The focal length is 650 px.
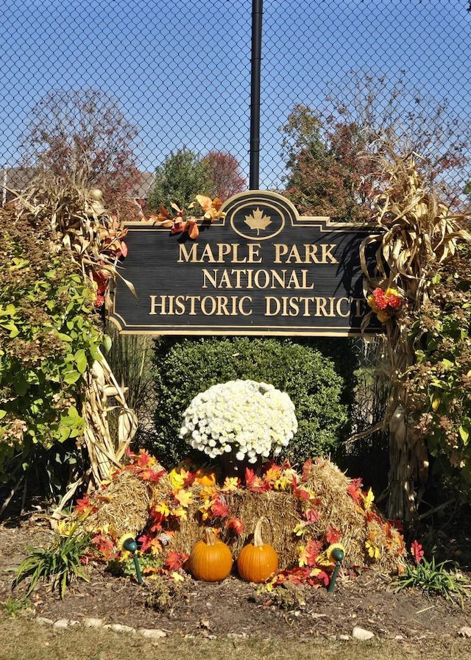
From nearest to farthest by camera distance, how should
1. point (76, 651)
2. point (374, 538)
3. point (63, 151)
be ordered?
point (76, 651) < point (374, 538) < point (63, 151)

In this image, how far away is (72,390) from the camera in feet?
11.5

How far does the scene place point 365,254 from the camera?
4.06 m

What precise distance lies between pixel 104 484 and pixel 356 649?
1.74 meters

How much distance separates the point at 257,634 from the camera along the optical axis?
281 centimetres

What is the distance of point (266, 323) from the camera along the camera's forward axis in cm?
409

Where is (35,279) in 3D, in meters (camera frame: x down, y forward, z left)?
(-0.27, 3.44, 1.06)

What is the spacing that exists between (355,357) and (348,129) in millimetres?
6350

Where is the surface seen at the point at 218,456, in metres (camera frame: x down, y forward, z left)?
(0.76, 3.92, 0.10)

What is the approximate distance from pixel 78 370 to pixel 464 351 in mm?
1952

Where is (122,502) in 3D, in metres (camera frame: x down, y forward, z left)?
(0.93, 3.51, 0.61)

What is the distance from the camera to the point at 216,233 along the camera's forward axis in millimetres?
4113

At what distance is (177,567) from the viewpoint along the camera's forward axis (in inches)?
131

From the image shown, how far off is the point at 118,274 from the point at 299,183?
705 centimetres

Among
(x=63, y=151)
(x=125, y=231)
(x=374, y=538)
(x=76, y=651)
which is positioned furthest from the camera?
(x=63, y=151)

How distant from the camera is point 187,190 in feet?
42.1

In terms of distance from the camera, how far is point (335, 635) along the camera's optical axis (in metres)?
2.82

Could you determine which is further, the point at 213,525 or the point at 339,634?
the point at 213,525

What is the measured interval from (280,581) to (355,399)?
1.87 m

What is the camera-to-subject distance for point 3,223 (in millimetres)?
3701

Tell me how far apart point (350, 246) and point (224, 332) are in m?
0.95

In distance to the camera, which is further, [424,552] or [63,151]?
[63,151]

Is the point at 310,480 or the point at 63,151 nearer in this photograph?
the point at 310,480
